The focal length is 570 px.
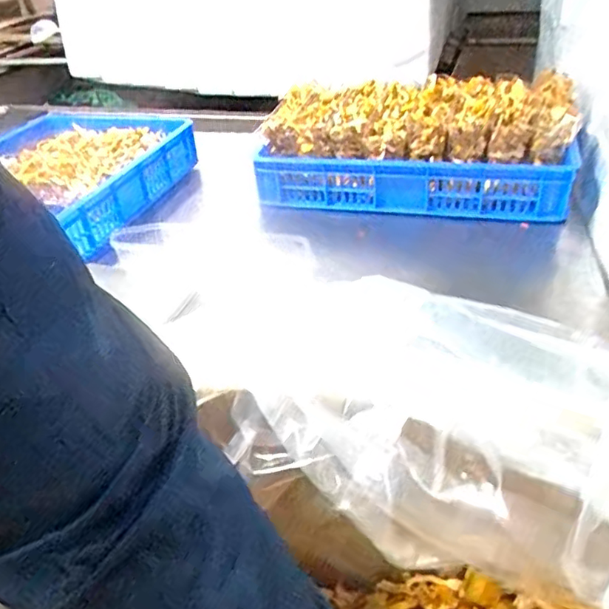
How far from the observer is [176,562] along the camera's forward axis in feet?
0.805

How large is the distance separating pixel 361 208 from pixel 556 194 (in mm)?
349

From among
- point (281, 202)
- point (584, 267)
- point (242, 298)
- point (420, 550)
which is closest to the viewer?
point (420, 550)

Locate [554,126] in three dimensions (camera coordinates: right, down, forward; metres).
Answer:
(0.472, -0.335, 1.069)

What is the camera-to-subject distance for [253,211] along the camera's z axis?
1.191 meters

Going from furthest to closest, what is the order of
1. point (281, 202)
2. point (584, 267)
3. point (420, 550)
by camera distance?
point (281, 202)
point (584, 267)
point (420, 550)

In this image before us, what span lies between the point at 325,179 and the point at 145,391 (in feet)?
2.943

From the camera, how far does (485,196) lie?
3.353 feet

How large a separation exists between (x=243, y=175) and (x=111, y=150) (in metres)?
0.340

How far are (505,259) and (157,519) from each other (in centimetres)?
94.1

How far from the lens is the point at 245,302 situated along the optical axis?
4.369 feet

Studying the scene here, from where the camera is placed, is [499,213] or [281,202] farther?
[281,202]

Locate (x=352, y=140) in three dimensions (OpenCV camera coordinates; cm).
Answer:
(9.2, -31.3, 108.4)

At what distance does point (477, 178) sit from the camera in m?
1.005

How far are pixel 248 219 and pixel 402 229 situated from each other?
1.089 feet

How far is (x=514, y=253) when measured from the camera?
1046 millimetres

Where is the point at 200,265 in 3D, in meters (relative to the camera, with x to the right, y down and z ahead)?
(-0.248, -0.093, 1.354)

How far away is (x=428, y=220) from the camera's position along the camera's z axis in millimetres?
1075

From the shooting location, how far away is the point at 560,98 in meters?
1.168

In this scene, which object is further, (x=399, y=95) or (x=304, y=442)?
(x=399, y=95)

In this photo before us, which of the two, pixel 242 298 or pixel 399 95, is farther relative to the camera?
pixel 242 298

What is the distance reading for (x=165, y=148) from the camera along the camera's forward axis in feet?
4.032
